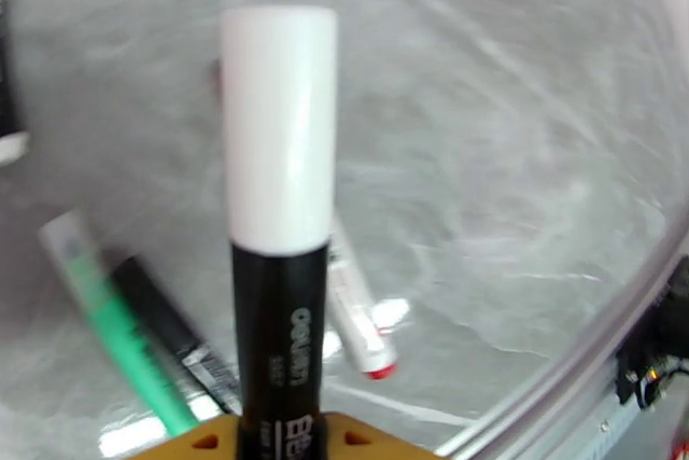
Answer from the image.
Question: How long would a straight line from the pale white cap at (x=278, y=51) to the black pen at (x=162, y=319) be (cm)?
Answer: 13.0 cm or so.

Question: Actual length of the pale white cap at (x=278, y=51), please. [cm]
Answer: It measures roughly 3.1 cm.

Question: Determine the physical width of the pale white cap at (x=278, y=51). [cm]
Answer: 1.4 cm

Question: So how far away from us is the pale white cap at (x=278, y=51) in this picture (cm)?
Answer: That's 5.0 cm.

Question: the depth at the black pen at (x=162, y=319) (cm)?
Answer: 15.8 cm, roughly.

